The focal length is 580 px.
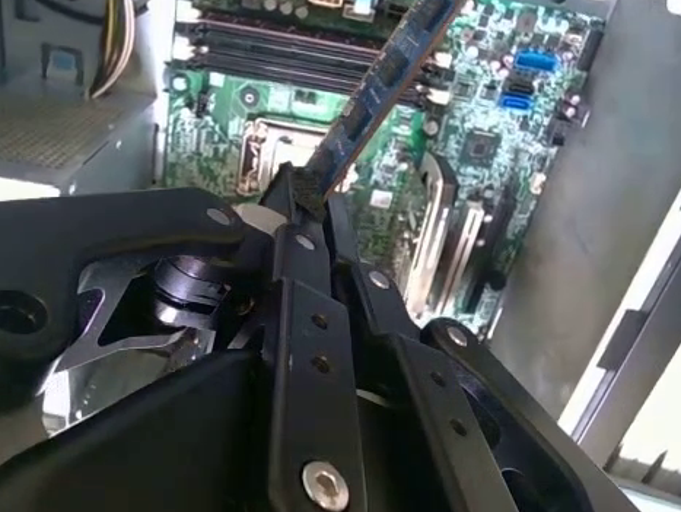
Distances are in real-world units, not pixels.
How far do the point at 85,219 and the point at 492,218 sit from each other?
1.072 ft

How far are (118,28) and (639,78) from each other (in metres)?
0.284

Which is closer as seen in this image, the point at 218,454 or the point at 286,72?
the point at 218,454

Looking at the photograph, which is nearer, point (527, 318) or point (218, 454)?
point (218, 454)

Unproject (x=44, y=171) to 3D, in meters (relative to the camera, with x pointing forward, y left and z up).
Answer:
(0.235, 0.127, 0.036)

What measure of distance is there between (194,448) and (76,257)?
32 mm

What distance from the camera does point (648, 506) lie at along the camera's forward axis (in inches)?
20.13

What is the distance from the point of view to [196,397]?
0.249 feet

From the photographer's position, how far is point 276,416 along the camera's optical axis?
0.231 ft

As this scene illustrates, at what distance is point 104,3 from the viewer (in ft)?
1.069

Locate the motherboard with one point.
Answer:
[481, 130]

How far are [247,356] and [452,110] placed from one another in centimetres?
29.7

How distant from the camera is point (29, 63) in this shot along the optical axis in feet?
1.119

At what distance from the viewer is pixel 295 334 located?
8.7cm

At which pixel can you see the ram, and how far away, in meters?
[397,61], 0.147 meters

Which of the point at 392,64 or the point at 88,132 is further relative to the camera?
the point at 88,132

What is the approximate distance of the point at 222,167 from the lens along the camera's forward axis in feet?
1.214

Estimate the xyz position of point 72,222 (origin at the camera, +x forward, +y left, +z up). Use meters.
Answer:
(0.084, 0.041, 0.005)

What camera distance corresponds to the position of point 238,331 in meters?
0.114
